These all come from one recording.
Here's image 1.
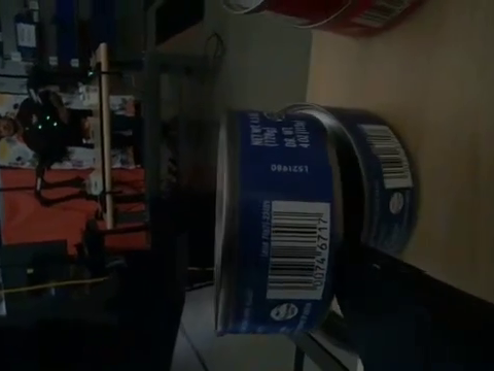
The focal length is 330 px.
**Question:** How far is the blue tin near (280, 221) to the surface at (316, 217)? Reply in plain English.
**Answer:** Straight line: 0.010m.

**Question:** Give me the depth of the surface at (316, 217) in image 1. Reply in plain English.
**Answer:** That's 0.094m.

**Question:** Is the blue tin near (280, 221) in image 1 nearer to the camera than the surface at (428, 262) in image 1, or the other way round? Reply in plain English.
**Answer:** The blue tin near (280, 221) in image 1 is the nearer one.

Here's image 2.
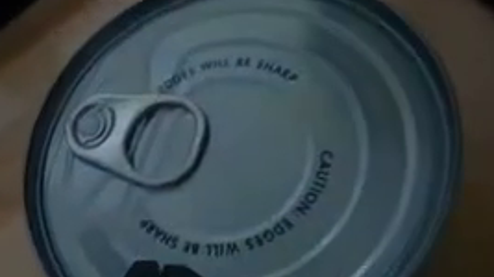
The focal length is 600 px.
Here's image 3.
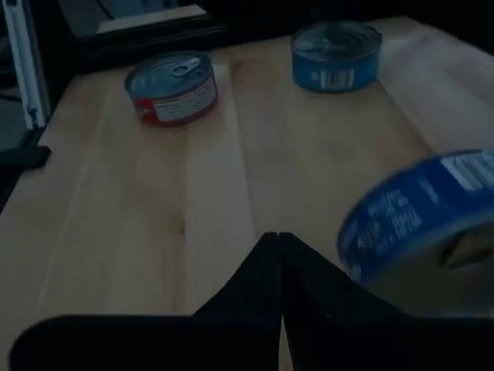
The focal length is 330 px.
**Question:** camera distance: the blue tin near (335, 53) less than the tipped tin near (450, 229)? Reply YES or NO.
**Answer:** NO

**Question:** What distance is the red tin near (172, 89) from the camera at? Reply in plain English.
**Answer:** It's roughly 0.291m from the lens.

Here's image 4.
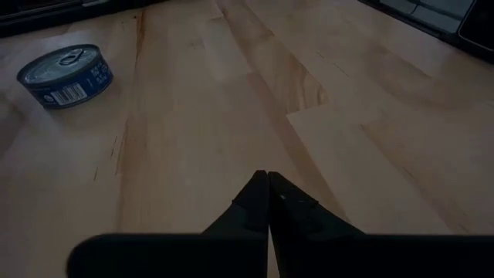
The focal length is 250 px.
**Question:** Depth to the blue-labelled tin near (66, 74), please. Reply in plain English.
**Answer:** It's 0.253m away.

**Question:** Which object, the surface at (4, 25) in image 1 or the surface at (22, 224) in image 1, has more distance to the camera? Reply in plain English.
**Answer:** The surface at (4, 25) in image 1, it's more distant.

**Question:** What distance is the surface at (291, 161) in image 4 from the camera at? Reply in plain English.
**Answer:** 0.178m from the camera.

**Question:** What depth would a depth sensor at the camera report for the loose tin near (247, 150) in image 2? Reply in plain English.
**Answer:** I'd say 0.116m.

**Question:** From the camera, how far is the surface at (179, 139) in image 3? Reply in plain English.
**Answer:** It's roughly 0.294m from the lens.

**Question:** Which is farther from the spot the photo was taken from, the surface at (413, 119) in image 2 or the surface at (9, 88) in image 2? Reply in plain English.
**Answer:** The surface at (9, 88) in image 2 is farther.

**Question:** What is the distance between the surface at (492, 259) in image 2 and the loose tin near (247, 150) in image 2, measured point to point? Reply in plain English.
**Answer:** Roughly 0.055m in a straight line.

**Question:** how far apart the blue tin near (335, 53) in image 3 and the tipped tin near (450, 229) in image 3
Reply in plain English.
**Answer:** approx 0.233m

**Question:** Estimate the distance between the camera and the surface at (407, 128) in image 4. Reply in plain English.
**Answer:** About 0.186m from the camera.

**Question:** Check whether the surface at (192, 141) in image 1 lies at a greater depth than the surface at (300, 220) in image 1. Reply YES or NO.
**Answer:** YES

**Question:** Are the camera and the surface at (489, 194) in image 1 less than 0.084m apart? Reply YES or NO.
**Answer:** NO

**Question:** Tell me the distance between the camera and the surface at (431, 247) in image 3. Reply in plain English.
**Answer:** It's roughly 0.108m from the lens.

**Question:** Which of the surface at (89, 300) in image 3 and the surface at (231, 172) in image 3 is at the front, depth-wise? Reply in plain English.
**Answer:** The surface at (89, 300) in image 3 is the nearer one.

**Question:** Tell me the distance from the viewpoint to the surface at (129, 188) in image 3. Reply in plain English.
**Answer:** 0.258m, roughly.

